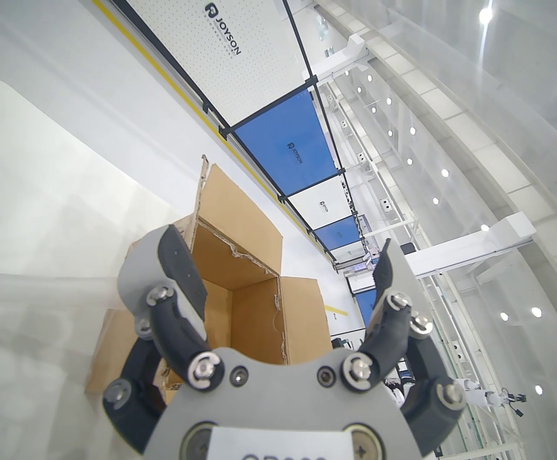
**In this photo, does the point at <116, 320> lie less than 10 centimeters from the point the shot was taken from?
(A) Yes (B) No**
B

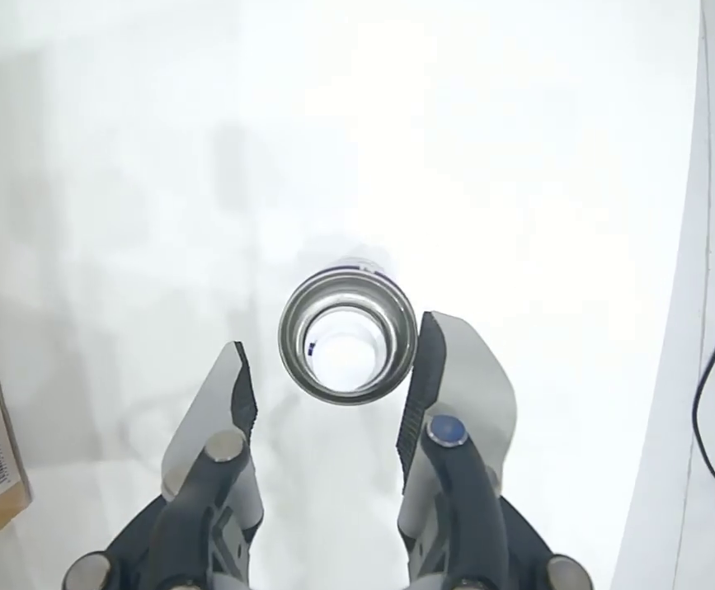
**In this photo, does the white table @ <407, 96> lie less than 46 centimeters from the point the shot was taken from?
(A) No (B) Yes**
B

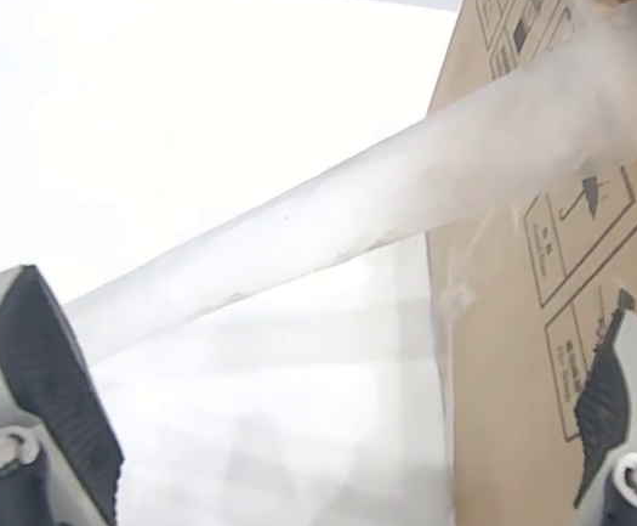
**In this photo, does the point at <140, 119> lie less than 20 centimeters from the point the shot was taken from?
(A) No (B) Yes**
A

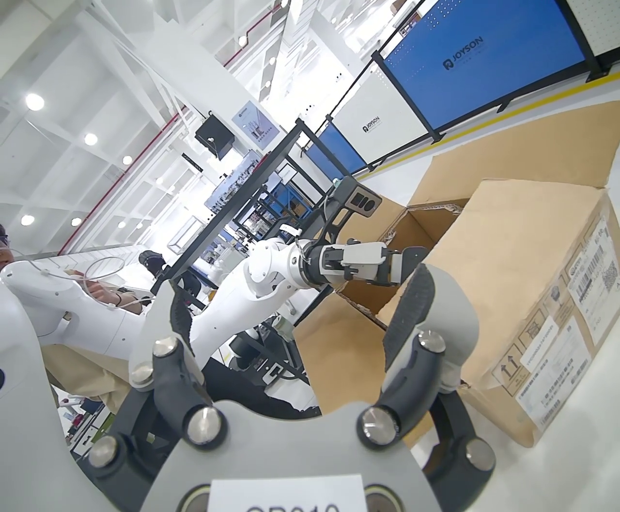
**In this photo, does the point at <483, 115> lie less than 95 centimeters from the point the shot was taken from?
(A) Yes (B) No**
B

